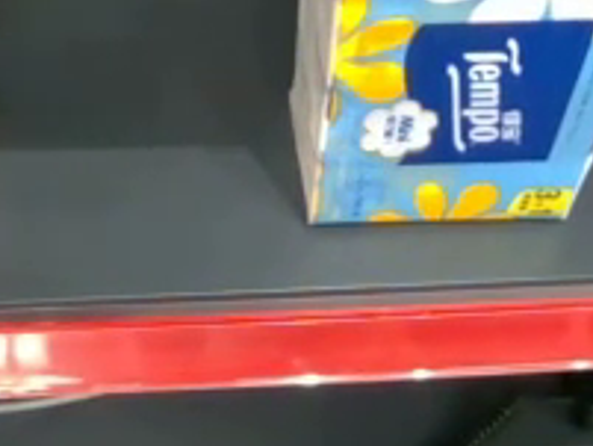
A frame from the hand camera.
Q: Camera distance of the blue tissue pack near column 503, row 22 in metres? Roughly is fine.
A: 0.40 m.
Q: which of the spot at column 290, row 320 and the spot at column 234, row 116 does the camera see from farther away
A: The spot at column 234, row 116.
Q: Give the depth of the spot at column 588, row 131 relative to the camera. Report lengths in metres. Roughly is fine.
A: 0.46 m.
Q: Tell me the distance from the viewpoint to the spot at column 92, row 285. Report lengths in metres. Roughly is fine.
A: 0.47 m.
